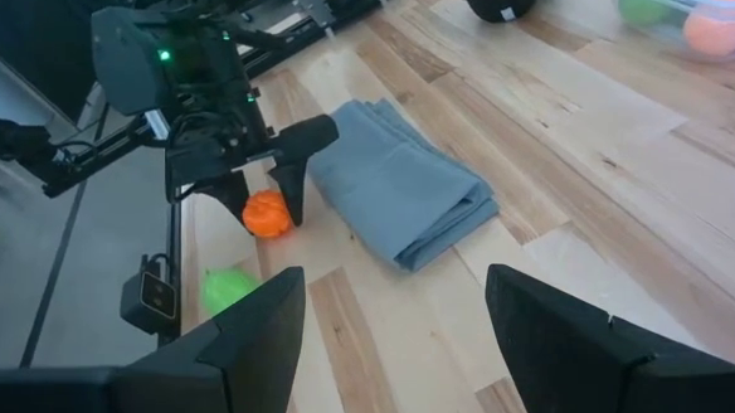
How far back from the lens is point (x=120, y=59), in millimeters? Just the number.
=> 302
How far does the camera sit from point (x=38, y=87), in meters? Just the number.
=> 3.317
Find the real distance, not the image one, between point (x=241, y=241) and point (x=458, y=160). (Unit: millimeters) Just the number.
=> 253
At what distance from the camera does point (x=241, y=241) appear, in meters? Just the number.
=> 0.458
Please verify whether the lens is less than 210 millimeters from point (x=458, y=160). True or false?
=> false
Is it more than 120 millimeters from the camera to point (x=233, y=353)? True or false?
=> false
